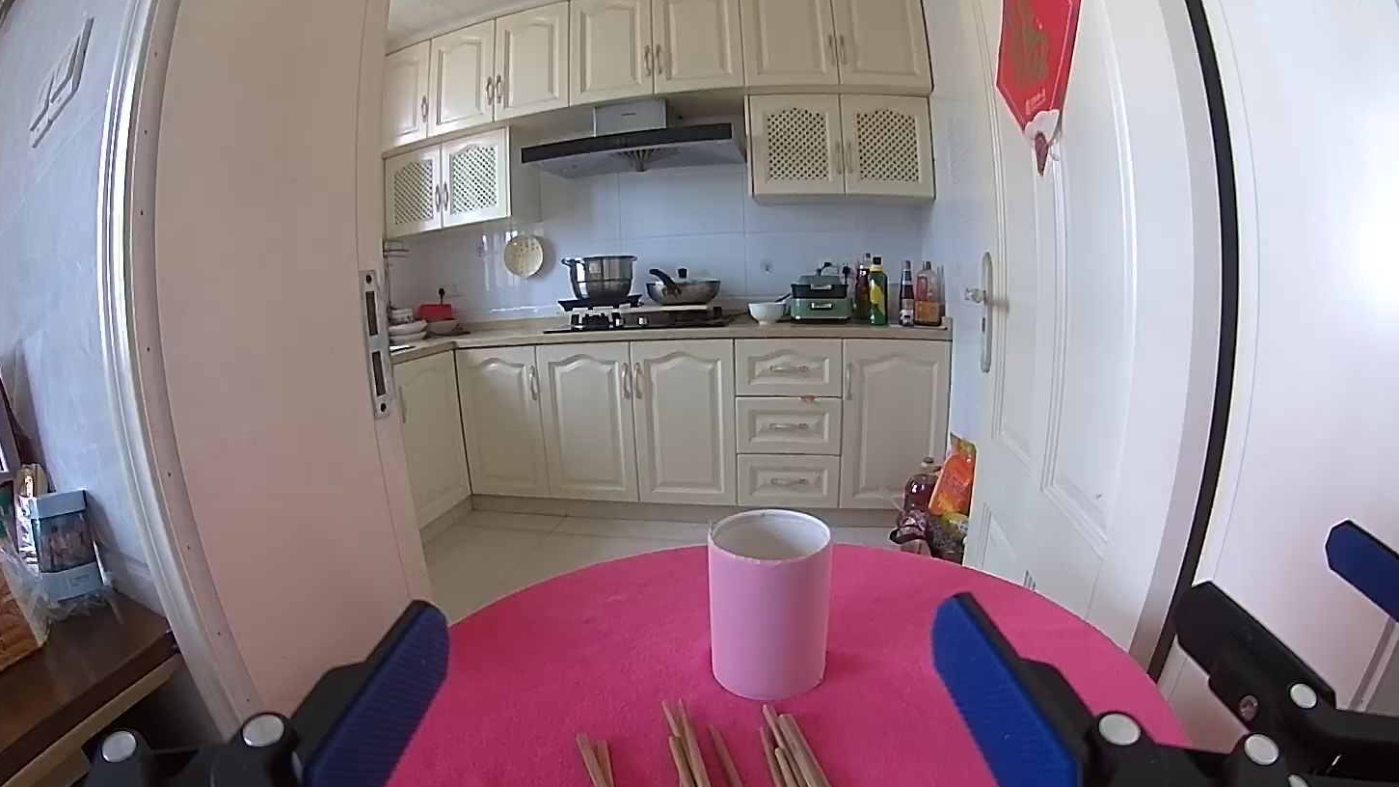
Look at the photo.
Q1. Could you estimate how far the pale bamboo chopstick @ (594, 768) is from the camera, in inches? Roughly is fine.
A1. 12 in

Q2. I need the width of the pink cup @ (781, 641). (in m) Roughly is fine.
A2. 0.08 m

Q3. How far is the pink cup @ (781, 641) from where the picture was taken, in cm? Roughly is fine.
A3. 35 cm

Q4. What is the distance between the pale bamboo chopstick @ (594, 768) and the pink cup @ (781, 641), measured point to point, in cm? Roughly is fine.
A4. 14 cm

